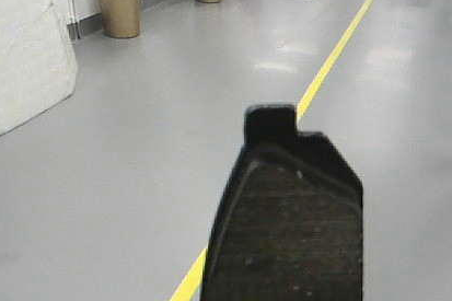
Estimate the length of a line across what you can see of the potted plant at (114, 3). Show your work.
Actual span ≈ 25.9 cm
Opposite edges: (100, 3), (139, 3)
Apparent span = 139 − 100 = 39 px
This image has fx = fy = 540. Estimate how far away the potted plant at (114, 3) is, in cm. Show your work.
Distance = focal length × actual span ÷ apparent span = 540 × 25.9 ÷ 39 = 358.6 cm
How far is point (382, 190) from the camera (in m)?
2.212
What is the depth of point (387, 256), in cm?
184.1
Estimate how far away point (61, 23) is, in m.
2.808
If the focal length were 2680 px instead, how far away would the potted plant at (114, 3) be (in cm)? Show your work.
Distance = focal length × actual span ÷ apparent span = 2680 × 25.9 ÷ 39 = 1779.8 cm
